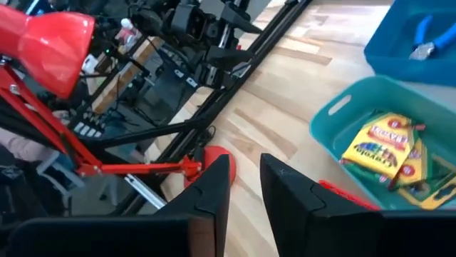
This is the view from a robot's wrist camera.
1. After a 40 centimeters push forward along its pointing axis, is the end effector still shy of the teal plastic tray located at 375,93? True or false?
false
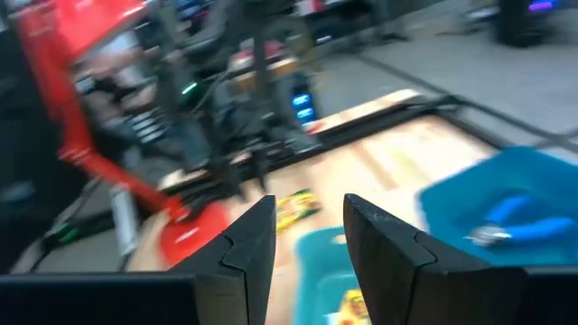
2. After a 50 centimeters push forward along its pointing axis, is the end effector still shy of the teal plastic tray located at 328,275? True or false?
false
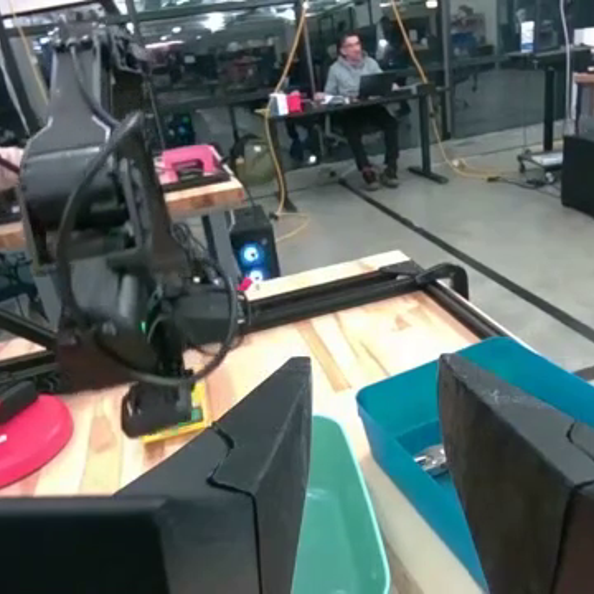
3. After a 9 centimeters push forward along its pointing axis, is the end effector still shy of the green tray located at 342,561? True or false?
true
